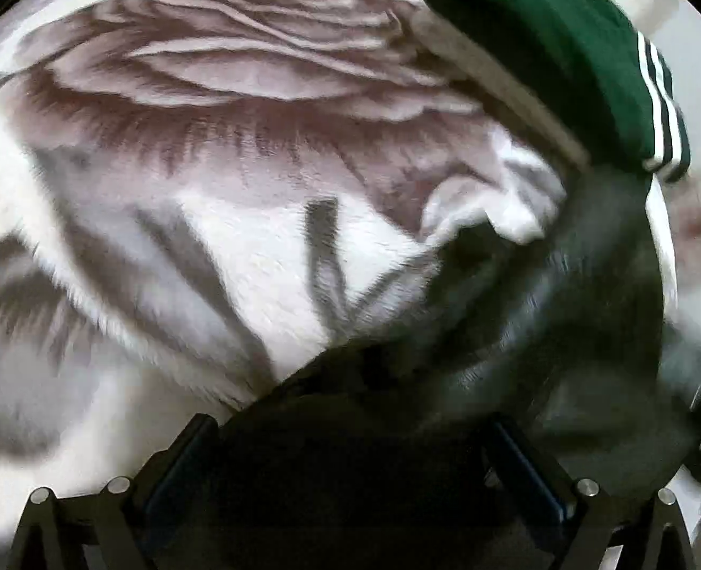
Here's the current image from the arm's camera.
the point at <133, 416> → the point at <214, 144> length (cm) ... 12.7
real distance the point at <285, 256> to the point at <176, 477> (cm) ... 9.5
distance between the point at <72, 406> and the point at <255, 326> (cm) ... 9.8
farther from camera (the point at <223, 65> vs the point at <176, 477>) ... point at <223, 65>
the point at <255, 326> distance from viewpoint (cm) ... 13.1
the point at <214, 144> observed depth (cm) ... 13.7
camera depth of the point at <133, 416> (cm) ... 10.8
